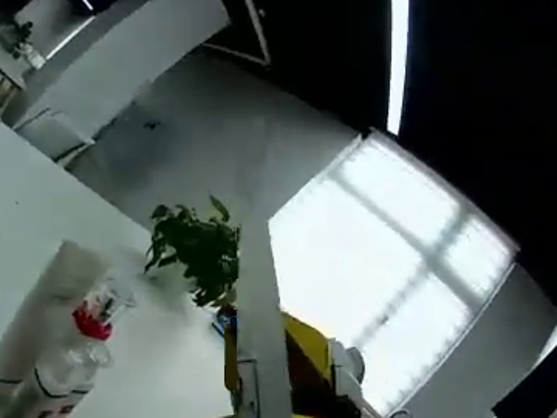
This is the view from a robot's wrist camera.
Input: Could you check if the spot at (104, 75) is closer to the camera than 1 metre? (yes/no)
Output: No.
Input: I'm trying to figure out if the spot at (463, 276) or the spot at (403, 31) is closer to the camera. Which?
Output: The spot at (403, 31).
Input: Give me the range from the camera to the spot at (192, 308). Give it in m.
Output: Approximately 1.13 metres.
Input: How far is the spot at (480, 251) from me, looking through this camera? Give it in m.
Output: Approximately 2.29 metres.
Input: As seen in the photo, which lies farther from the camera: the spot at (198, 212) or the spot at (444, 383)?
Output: The spot at (198, 212).
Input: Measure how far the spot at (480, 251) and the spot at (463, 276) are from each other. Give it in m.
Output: Approximately 0.27 metres.
